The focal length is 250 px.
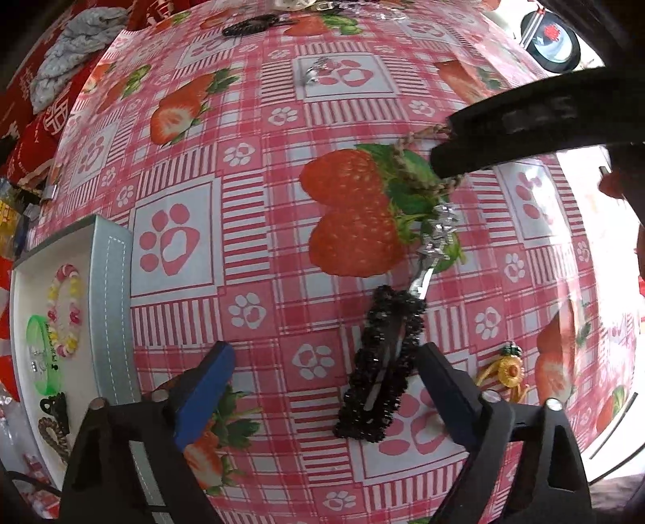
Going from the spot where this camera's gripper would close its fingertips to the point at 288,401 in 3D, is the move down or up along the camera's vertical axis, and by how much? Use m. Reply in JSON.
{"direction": "down", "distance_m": 0.028}

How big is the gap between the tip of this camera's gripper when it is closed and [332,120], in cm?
13.5

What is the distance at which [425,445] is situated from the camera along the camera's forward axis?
0.353 feet

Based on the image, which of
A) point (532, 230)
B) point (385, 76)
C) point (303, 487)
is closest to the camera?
point (303, 487)

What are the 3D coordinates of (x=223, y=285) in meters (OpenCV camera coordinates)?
(-0.053, 0.005, 0.122)

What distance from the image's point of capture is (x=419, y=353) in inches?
4.10

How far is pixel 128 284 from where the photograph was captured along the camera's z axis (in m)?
0.12

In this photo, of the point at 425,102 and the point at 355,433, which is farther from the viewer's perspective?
the point at 425,102

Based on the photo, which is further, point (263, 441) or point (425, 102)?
point (425, 102)

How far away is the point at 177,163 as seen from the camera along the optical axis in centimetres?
13.6

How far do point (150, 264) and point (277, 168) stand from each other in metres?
0.10

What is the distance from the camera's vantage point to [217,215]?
128mm

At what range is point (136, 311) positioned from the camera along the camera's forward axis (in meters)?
0.12

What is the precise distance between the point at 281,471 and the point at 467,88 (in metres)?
0.32

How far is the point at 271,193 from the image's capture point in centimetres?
13.1

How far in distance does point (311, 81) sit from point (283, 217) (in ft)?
0.38

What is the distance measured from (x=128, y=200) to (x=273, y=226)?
0.12 m

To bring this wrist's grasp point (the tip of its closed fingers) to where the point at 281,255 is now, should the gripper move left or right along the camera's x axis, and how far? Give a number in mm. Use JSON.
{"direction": "left", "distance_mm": 22}

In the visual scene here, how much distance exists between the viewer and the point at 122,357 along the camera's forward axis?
0.10m

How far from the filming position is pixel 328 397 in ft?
0.37

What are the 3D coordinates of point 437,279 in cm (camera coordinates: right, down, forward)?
(5.9, 0.2, 12.1)

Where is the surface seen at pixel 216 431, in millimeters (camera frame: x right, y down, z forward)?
(-61, 87, 110)

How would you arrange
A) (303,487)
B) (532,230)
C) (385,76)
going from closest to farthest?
(303,487) → (532,230) → (385,76)

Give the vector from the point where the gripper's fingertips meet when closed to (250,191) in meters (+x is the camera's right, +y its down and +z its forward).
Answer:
(-0.042, -0.082, 0.000)

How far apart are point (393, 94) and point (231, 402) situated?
226mm

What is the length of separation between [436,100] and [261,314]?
0.641ft
